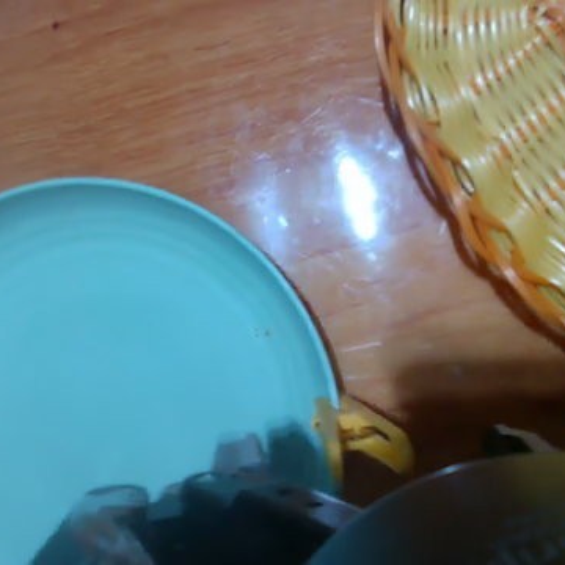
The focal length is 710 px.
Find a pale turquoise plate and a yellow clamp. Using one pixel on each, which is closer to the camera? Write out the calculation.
Pale turquoise plate: pixel (90, 338), depth: about 29.5 cm
Yellow clamp: pixel (355, 430), depth: about 23.4 cm
Depths: 23.4 < 29.5
Closer: yellow clamp
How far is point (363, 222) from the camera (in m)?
0.28
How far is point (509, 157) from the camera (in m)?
0.25
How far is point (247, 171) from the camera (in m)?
0.29
